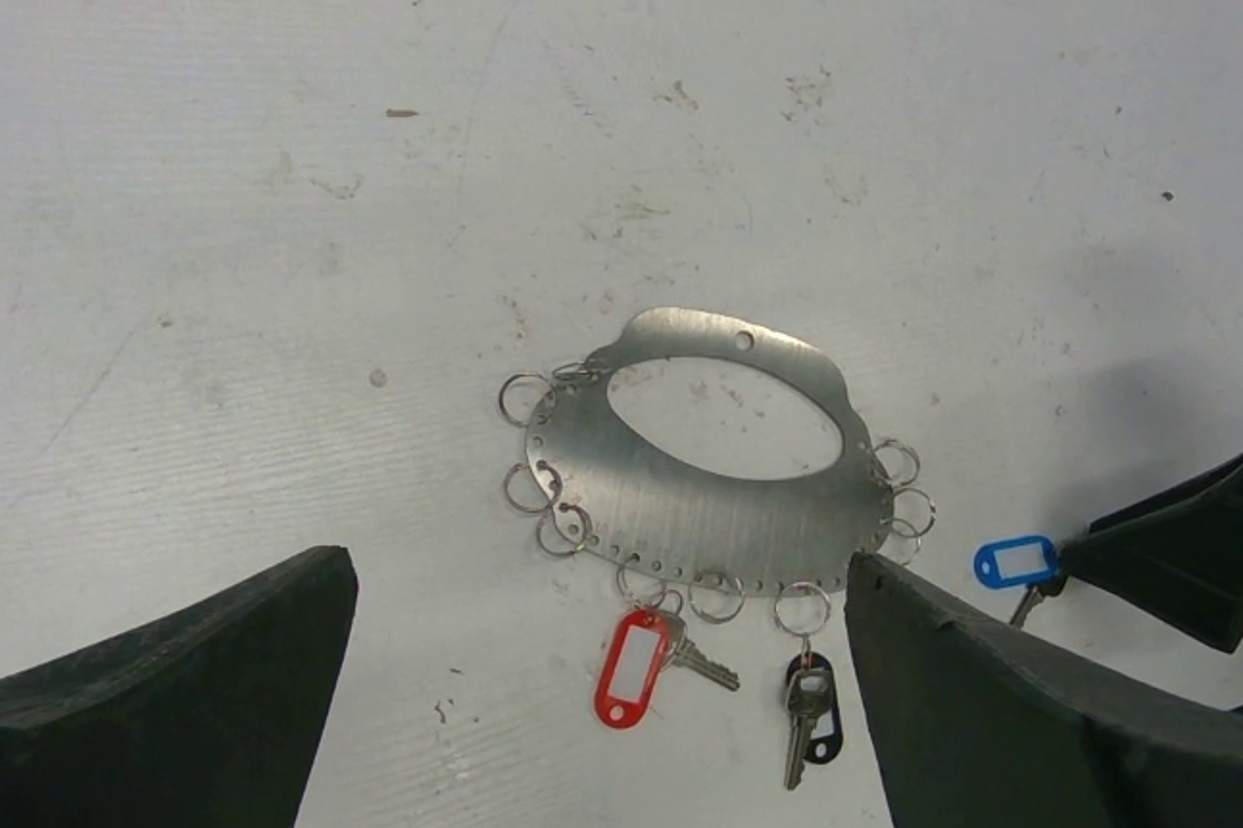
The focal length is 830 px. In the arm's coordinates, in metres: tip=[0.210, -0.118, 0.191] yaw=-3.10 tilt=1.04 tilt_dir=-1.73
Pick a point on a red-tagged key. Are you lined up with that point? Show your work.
Red-tagged key: pixel (631, 669)
Where the gripper would land if lowered straight down: (459, 569)
Gap right in the picture ≈ 0.070 m
Gap up in the picture ≈ -0.040 m
Picture right, in the arm's axes = (cos(yaw), sin(yaw)) = (cos(-3.10), sin(-3.10)) = (-0.999, -0.042)
Picture up, in the arm's axes = (-sin(yaw), cos(yaw)) = (0.042, -0.999)
Move = gap right * picture right + gap up * picture up = 0.070 * (-0.999, -0.042) + (-0.040) * (0.042, -0.999) = (-0.072, 0.037) m
New position = tip + move = (0.210, -0.118) + (-0.072, 0.037) = (0.138, -0.081) m
Distance to move = sqrt((-0.072)^2 + 0.037^2) = 0.081 m
Lined up (within 0.02 m)? 0.081 >= 0.02, so no
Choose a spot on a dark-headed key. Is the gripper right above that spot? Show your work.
Dark-headed key: pixel (811, 702)
Where the gripper would land if lowered straight down: (459, 569)
Gap right in the picture ≈ 0.152 m
Gap up in the picture ≈ -0.055 m
Picture right, in the arm's axes = (cos(yaw), sin(yaw)) = (cos(-3.10), sin(-3.10)) = (-0.999, -0.042)
Picture up, in the arm's axes = (-sin(yaw), cos(yaw)) = (0.042, -0.999)
Move = gap right * picture right + gap up * picture up = 0.152 * (-0.999, -0.042) + (-0.055) * (0.042, -0.999) = (-0.154, 0.049) m
New position = tip + move = (0.210, -0.118) + (-0.154, 0.049) = (0.056, -0.069) m
Distance to move = sqrt((-0.154)^2 + 0.049^2) = 0.162 m
Lined up (within 0.02 m)? 0.162 >= 0.02, so no
